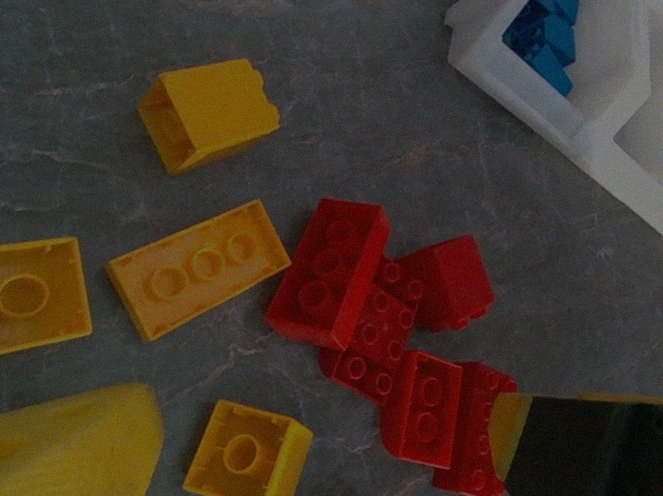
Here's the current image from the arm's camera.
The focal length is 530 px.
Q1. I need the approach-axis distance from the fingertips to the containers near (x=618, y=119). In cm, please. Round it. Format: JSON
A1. {"result_cm": 29}

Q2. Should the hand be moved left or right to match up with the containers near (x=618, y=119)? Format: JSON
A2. {"result": "right"}

